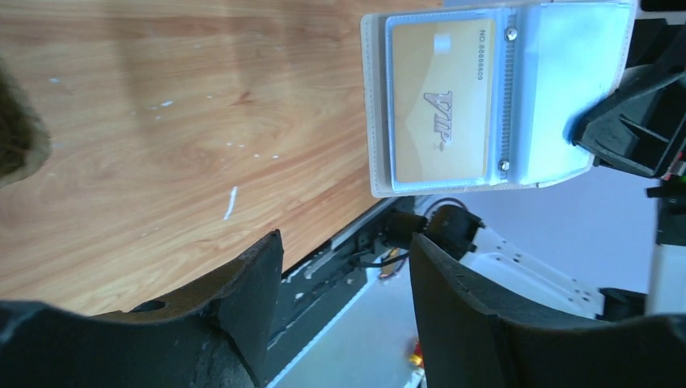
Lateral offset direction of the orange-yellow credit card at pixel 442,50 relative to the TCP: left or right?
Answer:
right
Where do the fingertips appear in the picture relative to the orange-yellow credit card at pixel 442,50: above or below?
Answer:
below
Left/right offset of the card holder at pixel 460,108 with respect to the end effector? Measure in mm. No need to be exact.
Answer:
right 64 millimetres
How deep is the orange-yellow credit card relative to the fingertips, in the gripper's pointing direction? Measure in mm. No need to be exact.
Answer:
101 millimetres
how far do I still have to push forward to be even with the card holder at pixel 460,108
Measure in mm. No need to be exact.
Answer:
84 millimetres
